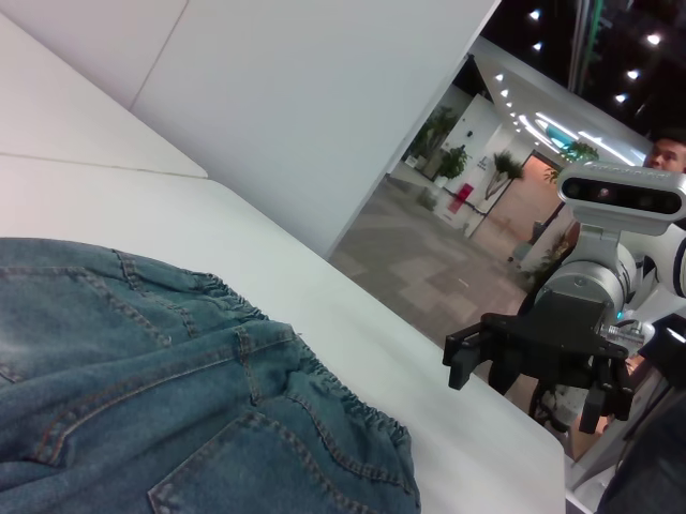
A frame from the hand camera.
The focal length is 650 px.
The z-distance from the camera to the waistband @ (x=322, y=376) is 50.7cm.
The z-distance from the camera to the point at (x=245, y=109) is 94.5cm.
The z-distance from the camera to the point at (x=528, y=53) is 525.5cm.
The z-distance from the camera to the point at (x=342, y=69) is 89.7cm.
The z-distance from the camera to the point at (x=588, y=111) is 523.6cm.
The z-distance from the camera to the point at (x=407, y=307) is 300.2cm.
